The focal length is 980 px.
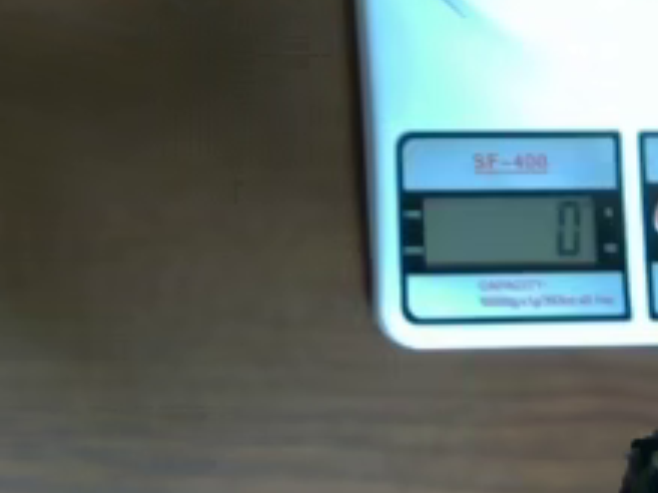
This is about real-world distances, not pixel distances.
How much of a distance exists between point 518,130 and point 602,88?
2.9cm

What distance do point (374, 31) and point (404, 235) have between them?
62mm

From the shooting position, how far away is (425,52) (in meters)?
0.296

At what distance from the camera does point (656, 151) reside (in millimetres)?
308

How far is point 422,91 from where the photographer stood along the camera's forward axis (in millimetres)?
294

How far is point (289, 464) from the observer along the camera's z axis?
291 mm

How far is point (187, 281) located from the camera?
0.961 ft

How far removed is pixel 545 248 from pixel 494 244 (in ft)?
0.050

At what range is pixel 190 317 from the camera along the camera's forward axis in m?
0.291

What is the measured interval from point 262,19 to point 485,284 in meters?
0.107

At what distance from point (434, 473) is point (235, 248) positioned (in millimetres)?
87

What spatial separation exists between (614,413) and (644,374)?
0.016 metres

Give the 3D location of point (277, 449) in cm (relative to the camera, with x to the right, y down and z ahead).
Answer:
(-1.6, 5.9, 29.1)

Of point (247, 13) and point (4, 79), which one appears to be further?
point (247, 13)

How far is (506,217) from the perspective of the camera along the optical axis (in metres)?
0.297

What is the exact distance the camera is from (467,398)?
306mm

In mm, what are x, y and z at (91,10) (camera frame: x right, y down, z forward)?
(-76, -75, 299)

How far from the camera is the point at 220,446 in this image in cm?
28.7

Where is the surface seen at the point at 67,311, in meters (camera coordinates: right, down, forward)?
(-0.078, 0.019, 0.283)
